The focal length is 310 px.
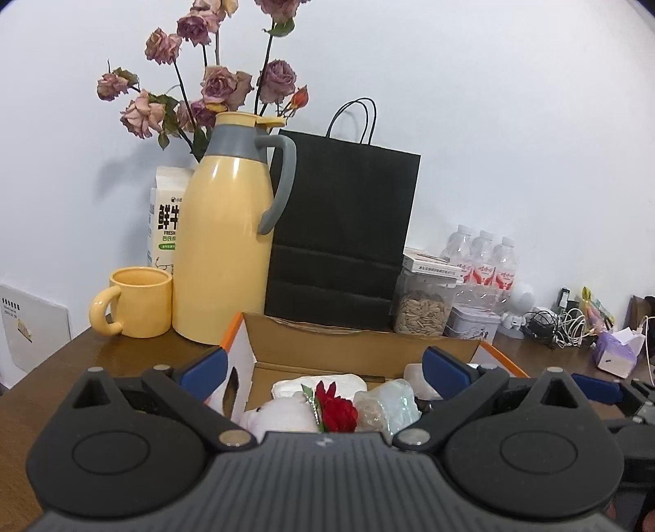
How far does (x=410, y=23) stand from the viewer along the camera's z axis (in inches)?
20.47

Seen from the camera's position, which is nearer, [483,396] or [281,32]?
[483,396]

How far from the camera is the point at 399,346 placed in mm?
375

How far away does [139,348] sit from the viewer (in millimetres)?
337

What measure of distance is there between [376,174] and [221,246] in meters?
0.291

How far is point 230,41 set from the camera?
1.692 ft

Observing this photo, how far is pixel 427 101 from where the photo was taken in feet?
1.881

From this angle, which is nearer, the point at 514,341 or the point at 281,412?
the point at 281,412

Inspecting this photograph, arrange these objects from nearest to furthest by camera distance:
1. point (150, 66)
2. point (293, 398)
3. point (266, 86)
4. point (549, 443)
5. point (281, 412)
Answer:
point (549, 443)
point (281, 412)
point (293, 398)
point (266, 86)
point (150, 66)

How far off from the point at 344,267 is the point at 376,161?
0.632ft

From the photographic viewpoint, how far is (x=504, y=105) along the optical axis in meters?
0.577

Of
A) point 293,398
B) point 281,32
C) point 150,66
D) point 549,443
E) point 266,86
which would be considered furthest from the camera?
point 150,66

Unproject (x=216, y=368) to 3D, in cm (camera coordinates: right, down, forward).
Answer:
(-4.8, 4.1, 12.3)

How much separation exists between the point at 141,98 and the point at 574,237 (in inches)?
41.46

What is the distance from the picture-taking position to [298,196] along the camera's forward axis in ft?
1.680

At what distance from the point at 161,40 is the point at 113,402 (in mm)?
545

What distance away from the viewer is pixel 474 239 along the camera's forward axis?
0.645 m

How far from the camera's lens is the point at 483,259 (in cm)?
63.3

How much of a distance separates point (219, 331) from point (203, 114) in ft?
1.023

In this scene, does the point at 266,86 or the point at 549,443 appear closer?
the point at 549,443

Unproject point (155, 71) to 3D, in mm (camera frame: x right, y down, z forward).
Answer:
(-400, -474, 518)

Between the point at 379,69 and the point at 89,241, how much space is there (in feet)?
2.629

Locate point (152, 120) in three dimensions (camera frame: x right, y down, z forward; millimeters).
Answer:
(-259, -228, 361)
